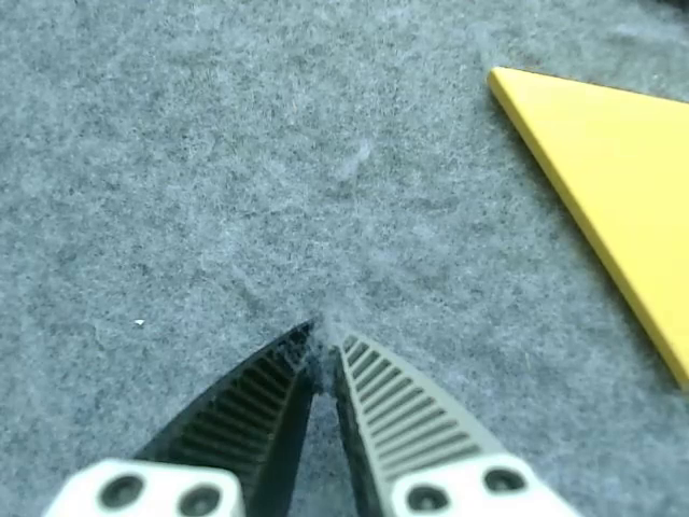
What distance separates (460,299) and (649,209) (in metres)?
0.05

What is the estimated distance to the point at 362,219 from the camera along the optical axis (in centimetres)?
13.9

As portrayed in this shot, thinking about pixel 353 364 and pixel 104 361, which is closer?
pixel 353 364

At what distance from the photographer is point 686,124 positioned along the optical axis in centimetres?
12.0

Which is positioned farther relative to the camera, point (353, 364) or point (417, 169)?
point (417, 169)

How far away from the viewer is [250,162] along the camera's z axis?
0.482 ft

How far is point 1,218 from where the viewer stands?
16.4cm

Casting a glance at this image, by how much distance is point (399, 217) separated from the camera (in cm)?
13.7

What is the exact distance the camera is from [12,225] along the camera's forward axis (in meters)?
0.16

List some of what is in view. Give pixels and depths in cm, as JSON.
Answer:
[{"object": "yellow triangle", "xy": [615, 183], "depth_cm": 12.0}]

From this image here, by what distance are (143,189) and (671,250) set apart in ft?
0.48

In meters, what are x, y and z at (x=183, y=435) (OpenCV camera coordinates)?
(-0.029, 0.031, 0.086)

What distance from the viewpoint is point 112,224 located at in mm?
156

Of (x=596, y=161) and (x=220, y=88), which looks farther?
(x=220, y=88)

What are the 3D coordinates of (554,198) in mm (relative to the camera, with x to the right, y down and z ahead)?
(56, -17, 131)

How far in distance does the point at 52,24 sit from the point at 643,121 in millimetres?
186

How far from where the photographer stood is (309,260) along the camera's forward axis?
5.54 inches

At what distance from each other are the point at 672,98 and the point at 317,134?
0.315 ft
